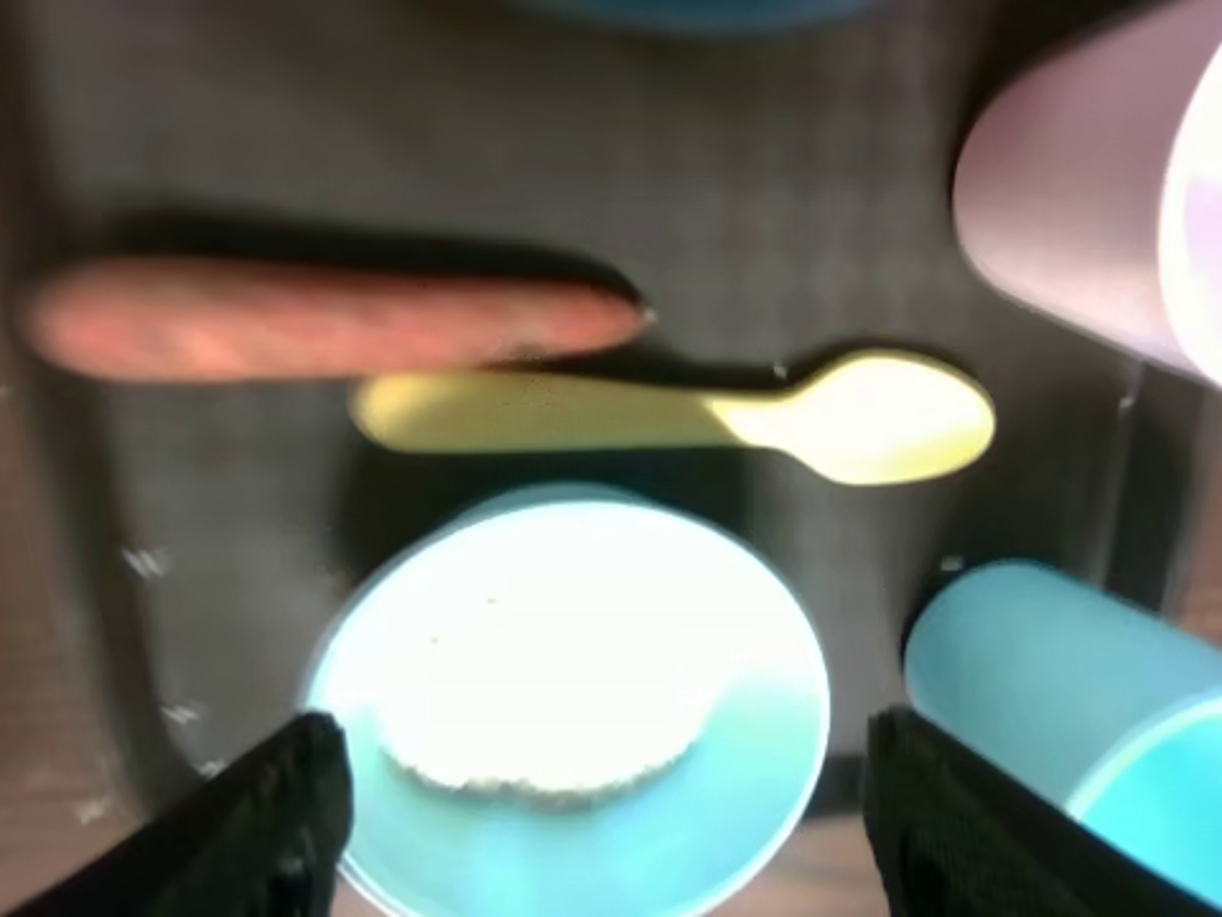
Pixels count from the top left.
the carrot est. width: 0.02 meters
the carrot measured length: 0.13 meters
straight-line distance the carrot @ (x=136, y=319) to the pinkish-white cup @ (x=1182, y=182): 0.19 meters
